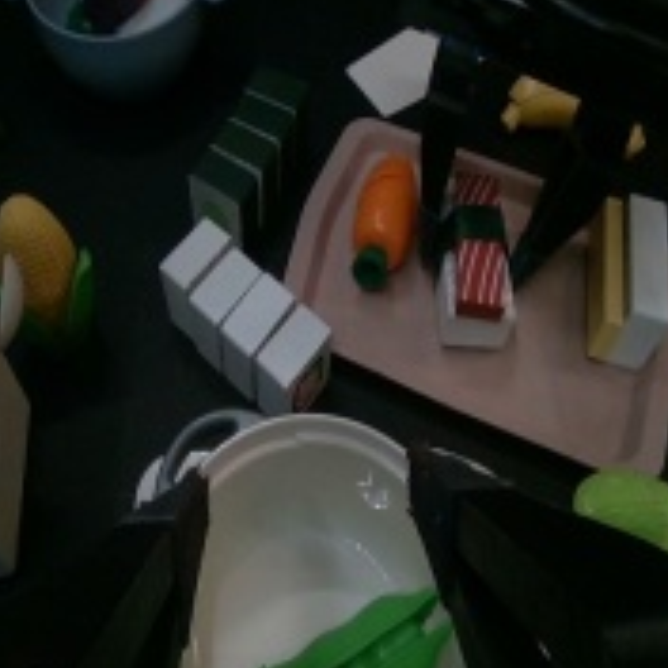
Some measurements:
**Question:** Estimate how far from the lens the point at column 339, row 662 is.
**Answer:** 0.230 metres.

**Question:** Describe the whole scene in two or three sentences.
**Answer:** Toy food is spread over a dark surface in dim light, including a corn cob and a row of white block slices. A pink tray holds an orange carrot, a toy sushi piece and a yellow-and-white block, with black gripper jaws around the sushi. In the foreground, another pair of black jaws is over a white pot with a bright green object in it.

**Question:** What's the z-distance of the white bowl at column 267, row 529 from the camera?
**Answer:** Somewhere near 0.269 metres.

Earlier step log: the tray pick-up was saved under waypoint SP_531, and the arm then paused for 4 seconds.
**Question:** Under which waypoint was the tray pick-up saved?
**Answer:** The tray pick-up was saved under waypoint SP_531.

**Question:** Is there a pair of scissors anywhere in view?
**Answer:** No, there isn't.

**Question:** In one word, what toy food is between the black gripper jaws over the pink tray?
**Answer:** Sushi

